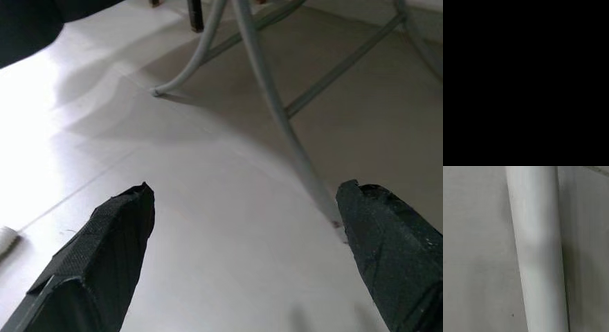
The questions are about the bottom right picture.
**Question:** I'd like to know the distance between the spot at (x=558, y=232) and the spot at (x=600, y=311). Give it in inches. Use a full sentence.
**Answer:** The distance of the spot at (x=558, y=232) from the spot at (x=600, y=311) is about 3 inches.

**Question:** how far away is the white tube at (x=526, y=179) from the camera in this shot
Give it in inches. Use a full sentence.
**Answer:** Relative to the camera, the white tube at (x=526, y=179) sits at a depth of 7 inches.

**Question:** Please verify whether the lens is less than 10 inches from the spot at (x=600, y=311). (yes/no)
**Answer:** yes

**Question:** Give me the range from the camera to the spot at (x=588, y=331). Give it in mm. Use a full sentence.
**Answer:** The z-distance from the camera to the spot at (x=588, y=331) is 223 millimetres.

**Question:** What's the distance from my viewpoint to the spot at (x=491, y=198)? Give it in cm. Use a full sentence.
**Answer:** The camera sees the spot at (x=491, y=198) at a depth of 21 centimetres.

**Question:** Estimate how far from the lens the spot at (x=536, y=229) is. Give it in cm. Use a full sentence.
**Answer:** The spot at (x=536, y=229) is at a depth of 18 centimetres.

